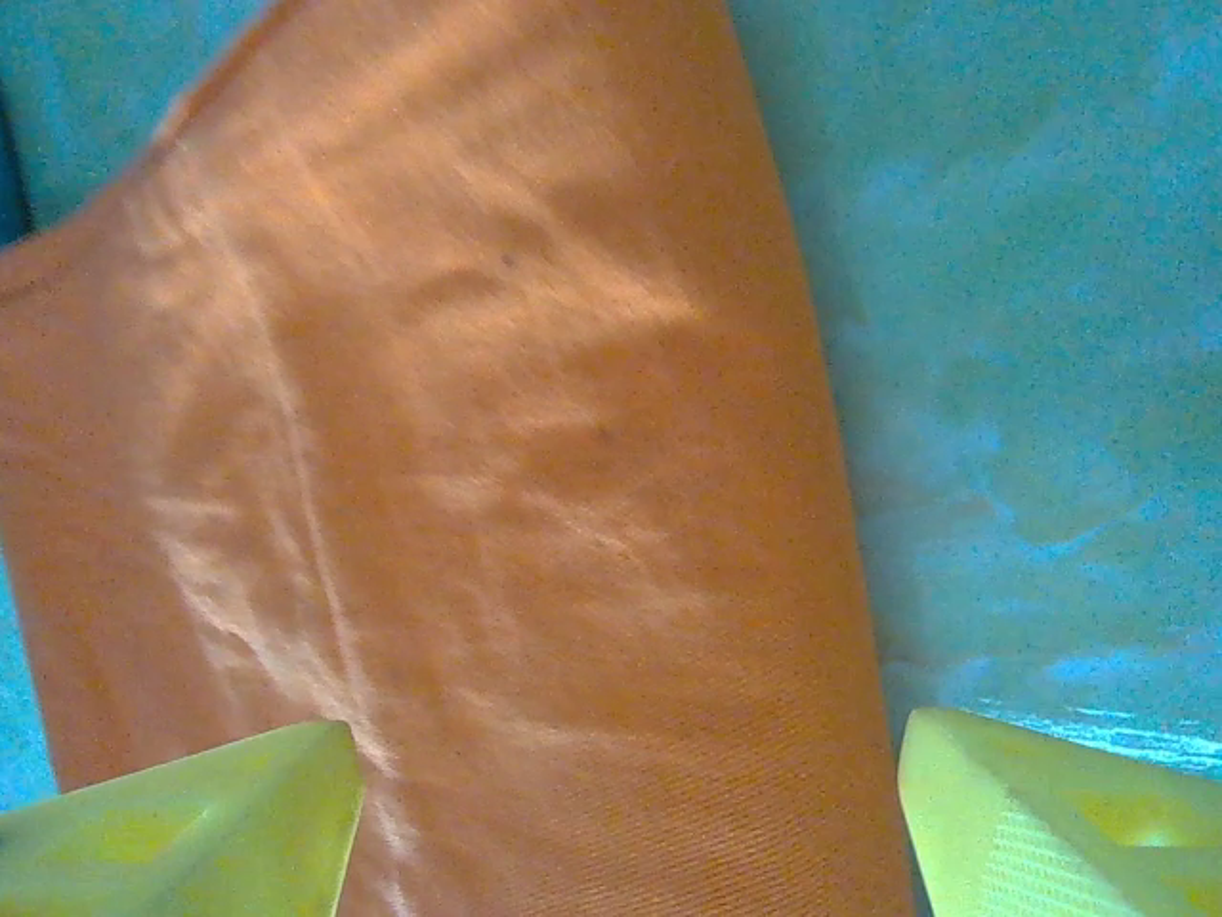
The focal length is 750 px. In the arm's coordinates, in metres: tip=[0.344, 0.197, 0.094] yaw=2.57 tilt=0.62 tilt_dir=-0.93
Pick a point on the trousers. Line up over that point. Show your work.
Trousers: pixel (478, 497)
Going straight down, the gripper lands at: (796, 593)
Gap right in the image ≈ -0.079 m
Gap up in the image ≈ 0.008 m
Image right, in the arm's axes = (cos(yaw), sin(yaw)) = (cos(2.57), sin(2.57)) = (-0.841, 0.541)
Image up, in the arm's axes = (-sin(yaw), cos(yaw)) = (-0.541, -0.841)
Move = gap right × image right + gap up × image up = -0.079 × (-0.841, 0.541) + 0.008 × (-0.541, -0.841) = (0.062, -0.049) m
Target = tip + move = (0.344, 0.197) + (0.062, -0.049) = (0.406, 0.148) m
Length of the move = √(0.062² + (-0.049)²) = 0.079 m
Lined up before moving (within 0.02 m)? 0.079 ≥ 0.02, so no
